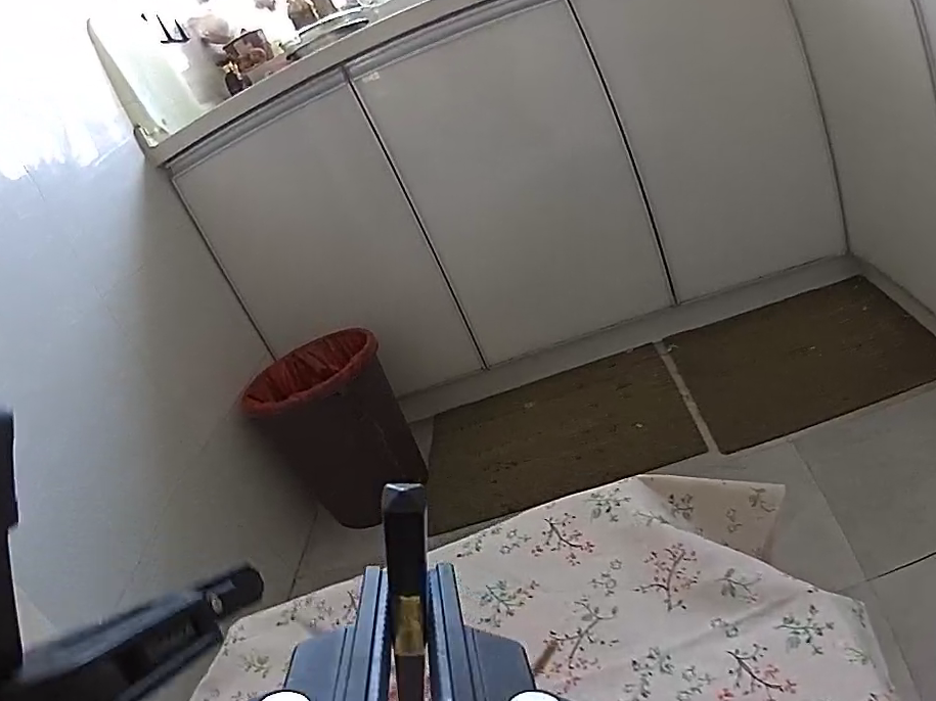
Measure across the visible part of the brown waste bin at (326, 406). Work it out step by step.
Real size: about 22.7 cm
Opposite edges: (293, 470), (391, 387)
Size in the image = sqrt((391 - 293)^2 + (470 - 387)^2) = 128 px
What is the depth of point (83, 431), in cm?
75.4
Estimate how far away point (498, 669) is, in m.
0.087
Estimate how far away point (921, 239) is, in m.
0.715
